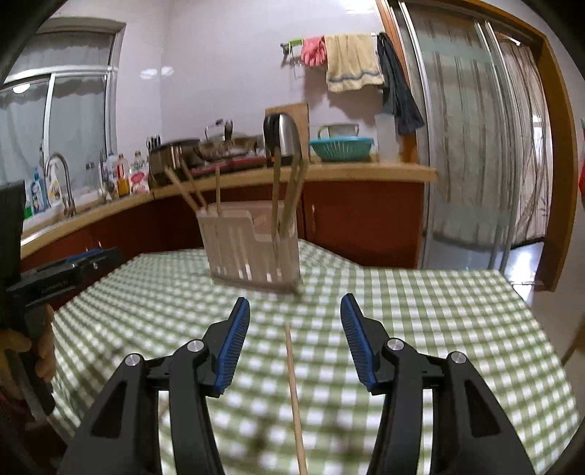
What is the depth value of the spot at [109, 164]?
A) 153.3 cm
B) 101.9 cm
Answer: B)
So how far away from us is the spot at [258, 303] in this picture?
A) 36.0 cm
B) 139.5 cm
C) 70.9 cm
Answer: A)
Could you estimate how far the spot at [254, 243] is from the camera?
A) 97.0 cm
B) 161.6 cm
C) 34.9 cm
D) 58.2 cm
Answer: C)
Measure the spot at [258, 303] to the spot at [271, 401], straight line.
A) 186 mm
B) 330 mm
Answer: A)
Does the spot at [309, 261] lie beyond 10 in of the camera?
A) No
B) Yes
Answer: B)
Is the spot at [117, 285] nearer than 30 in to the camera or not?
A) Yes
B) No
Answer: A)
